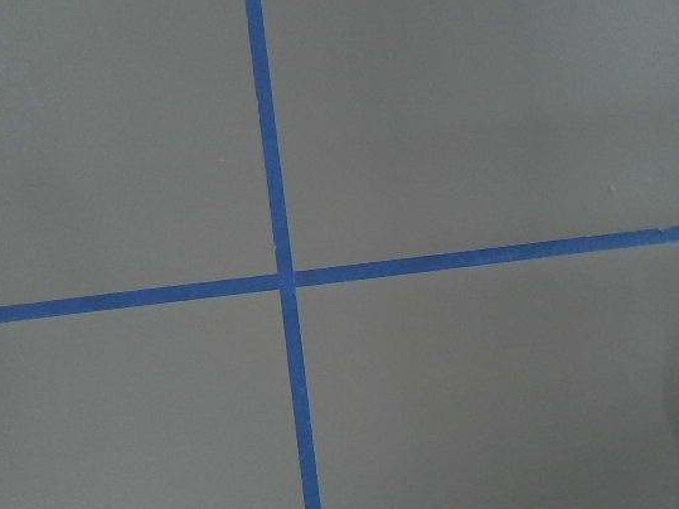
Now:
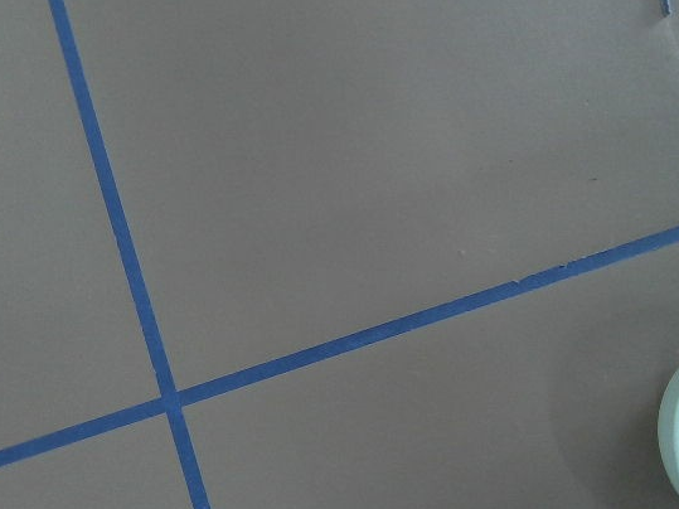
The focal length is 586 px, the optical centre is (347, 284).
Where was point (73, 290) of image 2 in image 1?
[206, 147]
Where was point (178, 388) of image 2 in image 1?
[295, 268]
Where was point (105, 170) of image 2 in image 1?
[257, 28]
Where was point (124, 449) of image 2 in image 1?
[232, 317]
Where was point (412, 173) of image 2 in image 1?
[578, 93]
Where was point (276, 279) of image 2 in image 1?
[414, 177]
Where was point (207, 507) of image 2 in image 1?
[304, 389]
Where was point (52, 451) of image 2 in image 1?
[160, 305]
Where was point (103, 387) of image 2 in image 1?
[221, 252]
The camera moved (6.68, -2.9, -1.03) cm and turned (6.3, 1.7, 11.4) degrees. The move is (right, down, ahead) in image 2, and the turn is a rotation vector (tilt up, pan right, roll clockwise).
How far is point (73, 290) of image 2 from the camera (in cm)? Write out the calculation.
Same point in image 1: (206, 147)
Lens distortion: small
With the camera's turn undone = (206, 147) rotated by (-6.3, -1.7, -11.4) degrees = (172, 244)
Shift in x = 172 - 73 = 99 px
Pixels from centre = 172 - 347 = -175 px
Depth = (focal length * move right - pixels from centre * move ahead) / shift = (586 * 6.68 - (-175) * (-1.03)) / 99 = (3914.48 - 180.25) / 99 = 3734.23 / 99 = 37.7 cm
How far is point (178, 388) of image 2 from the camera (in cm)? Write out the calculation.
Same point in image 1: (295, 268)
Lens distortion: small
With the camera's turn undone = (295, 268) rotated by (-6.3, -1.7, -11.4) degrees = (282, 345)
Shift in x = 282 - 178 = 104 px
Pixels from centre = 282 - 347 = -65 px
Depth = (focal length * move right - pixels from centre * move ahead) / shift = (586 * 6.68 - (-65) * (-1.03)) / 104 = (3914.48 - 66.95) / 104 = 3847.53 / 104 = 37.0 cm
